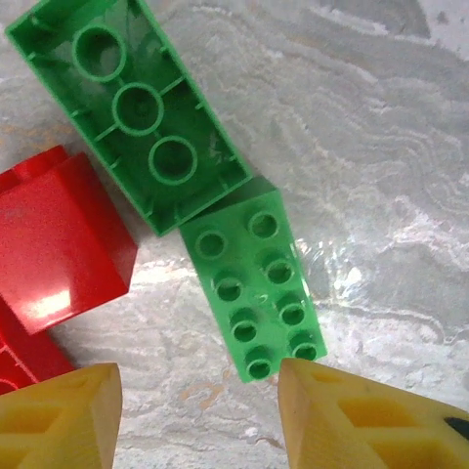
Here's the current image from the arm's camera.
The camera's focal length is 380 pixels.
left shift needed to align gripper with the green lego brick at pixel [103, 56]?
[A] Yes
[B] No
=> [A] Yes
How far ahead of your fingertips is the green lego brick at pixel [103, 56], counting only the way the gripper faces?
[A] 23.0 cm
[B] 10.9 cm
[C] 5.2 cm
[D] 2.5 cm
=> [C] 5.2 cm
